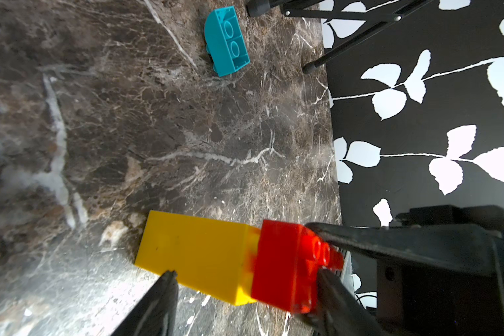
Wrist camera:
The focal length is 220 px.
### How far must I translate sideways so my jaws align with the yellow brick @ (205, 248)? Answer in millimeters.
left: 19 mm

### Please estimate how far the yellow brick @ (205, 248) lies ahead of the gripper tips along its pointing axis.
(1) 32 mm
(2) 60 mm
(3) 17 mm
3

